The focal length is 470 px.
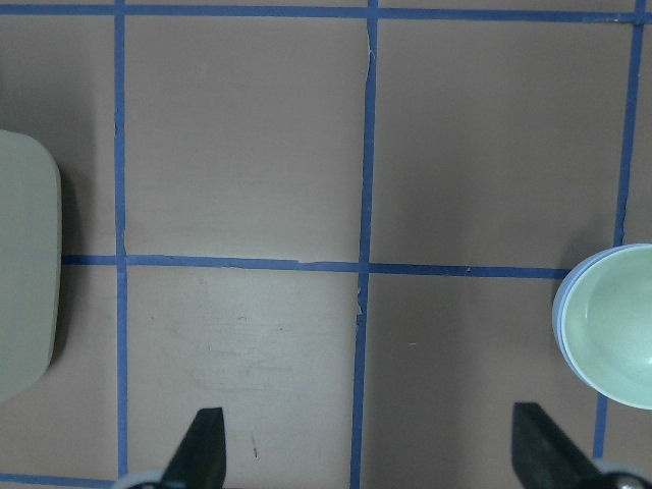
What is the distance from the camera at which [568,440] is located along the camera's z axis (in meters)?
0.12

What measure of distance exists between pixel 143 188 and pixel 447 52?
1.051ft

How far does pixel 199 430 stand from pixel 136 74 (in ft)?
1.37

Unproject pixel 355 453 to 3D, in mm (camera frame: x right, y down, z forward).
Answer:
(27, 212, 482)

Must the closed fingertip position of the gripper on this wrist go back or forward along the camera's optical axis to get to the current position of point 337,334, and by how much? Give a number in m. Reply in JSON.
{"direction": "forward", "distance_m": 0.311}

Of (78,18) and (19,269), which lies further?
(78,18)

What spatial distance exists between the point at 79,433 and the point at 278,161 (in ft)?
1.15

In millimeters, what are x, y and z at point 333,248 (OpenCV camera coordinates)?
(5, 2, 463)

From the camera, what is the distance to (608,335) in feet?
1.47

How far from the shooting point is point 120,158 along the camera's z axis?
46.4cm

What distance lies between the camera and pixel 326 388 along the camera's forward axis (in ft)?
1.56

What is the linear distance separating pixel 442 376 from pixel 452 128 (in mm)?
242

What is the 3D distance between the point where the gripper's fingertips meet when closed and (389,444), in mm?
353

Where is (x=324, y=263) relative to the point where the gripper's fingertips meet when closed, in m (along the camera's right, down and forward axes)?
(-0.017, -0.041, 0.304)

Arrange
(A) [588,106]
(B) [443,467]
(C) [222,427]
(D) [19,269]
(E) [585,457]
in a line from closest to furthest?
(E) [585,457] → (C) [222,427] → (D) [19,269] → (A) [588,106] → (B) [443,467]

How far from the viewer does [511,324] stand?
1.522 feet

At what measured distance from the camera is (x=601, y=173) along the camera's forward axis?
0.45m

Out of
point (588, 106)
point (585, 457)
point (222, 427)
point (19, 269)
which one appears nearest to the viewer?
point (585, 457)

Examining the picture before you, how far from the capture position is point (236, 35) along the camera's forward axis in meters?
0.45

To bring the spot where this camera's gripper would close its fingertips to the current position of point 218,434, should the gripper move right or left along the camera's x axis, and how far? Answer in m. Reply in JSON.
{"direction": "left", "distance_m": 0.045}

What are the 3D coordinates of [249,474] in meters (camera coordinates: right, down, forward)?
(-0.082, 0.236, 0.488)

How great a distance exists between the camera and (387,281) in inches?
18.27

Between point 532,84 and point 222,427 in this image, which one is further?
point 532,84

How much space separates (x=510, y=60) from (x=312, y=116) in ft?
0.63

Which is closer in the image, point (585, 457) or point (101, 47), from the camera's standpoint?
point (585, 457)

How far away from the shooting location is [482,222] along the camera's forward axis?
455 millimetres

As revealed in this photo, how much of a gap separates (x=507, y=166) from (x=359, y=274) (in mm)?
175
